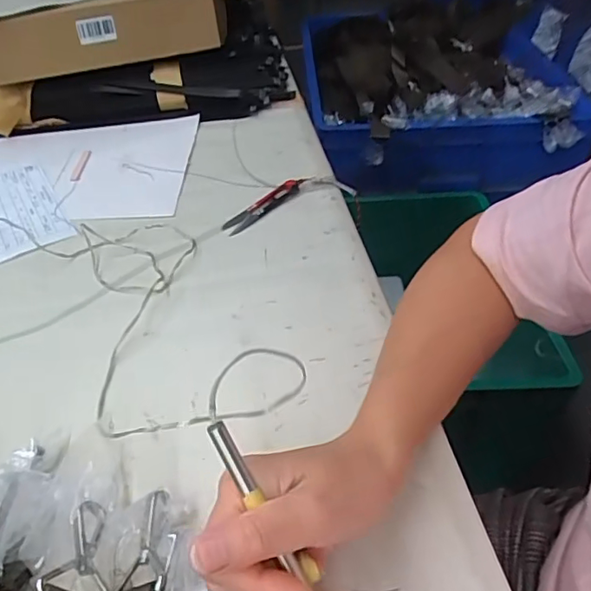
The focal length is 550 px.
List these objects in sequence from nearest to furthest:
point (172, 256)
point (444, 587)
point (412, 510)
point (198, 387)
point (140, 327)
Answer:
1. point (444, 587)
2. point (412, 510)
3. point (198, 387)
4. point (140, 327)
5. point (172, 256)

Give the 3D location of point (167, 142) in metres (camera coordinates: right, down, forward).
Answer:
(-0.178, -0.213, 0.749)

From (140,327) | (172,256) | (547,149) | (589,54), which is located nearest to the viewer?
(140,327)

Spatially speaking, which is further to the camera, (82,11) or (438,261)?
(82,11)

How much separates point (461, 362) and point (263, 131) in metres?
0.500

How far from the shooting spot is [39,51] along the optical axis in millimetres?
726

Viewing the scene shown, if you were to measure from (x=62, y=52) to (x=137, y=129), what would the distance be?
0.142 m

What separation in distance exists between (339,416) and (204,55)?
2.046 ft

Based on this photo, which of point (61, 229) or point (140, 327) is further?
point (61, 229)

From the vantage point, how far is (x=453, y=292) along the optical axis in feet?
1.284

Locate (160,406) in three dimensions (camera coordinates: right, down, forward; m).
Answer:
(-0.102, 0.084, 0.414)

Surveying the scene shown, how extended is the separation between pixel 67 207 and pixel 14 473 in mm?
383

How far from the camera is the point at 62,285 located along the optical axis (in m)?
0.528

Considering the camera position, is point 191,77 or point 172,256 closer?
point 172,256

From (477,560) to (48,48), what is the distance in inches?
30.53

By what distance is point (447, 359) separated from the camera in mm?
376

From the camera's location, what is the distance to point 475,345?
39.6 cm

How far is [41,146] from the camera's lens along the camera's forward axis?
0.744 metres

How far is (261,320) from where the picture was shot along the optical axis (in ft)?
1.566

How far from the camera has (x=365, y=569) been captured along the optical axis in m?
0.324

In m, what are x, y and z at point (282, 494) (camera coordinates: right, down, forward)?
(-0.007, 0.096, 0.269)

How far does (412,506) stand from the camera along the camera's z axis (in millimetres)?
348

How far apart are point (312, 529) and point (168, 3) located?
806mm
